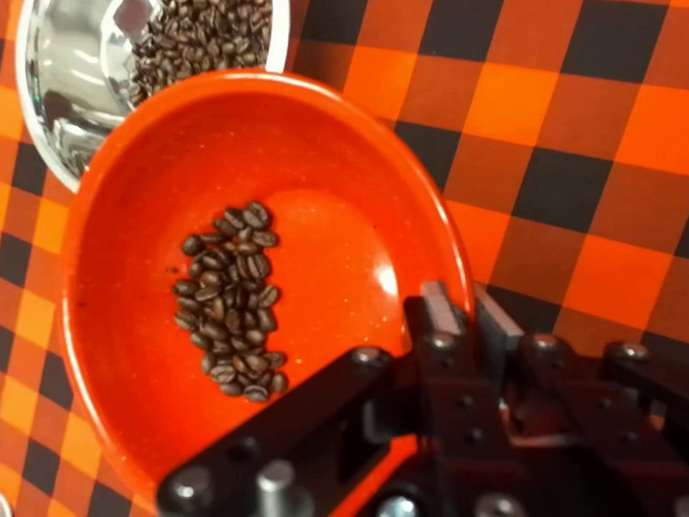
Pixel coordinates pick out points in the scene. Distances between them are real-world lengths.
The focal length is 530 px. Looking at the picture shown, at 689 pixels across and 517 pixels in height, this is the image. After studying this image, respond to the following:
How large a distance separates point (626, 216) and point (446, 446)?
0.229 meters

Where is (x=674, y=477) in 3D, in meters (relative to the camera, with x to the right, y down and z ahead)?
(0.049, 0.032, 0.077)

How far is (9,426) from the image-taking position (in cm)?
47.0

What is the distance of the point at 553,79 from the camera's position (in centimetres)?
28.2

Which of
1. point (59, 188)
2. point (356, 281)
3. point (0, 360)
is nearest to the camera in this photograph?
point (356, 281)

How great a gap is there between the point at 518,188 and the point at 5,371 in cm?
45.6

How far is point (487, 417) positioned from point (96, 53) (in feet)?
1.217

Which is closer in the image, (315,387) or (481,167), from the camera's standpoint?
(315,387)

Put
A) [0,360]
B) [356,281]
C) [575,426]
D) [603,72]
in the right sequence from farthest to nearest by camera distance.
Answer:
[0,360]
[603,72]
[356,281]
[575,426]

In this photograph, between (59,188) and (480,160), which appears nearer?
(480,160)

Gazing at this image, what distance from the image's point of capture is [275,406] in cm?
10.2

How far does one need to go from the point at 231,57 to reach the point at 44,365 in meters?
0.305

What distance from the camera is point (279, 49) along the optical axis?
25.9cm

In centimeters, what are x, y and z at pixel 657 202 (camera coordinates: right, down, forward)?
(15.8, -2.9, 26.4)

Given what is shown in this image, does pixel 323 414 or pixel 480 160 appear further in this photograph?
pixel 480 160

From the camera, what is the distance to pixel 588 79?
27.5 cm

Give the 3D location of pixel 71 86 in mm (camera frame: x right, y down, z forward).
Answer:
(-180, -113, 351)

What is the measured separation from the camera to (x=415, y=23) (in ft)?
1.019

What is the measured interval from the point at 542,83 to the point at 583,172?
0.053 metres

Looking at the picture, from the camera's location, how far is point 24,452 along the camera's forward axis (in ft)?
1.520

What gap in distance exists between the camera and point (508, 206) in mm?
292

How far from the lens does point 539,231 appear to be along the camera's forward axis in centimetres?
28.6

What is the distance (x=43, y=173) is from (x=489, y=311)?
423 mm
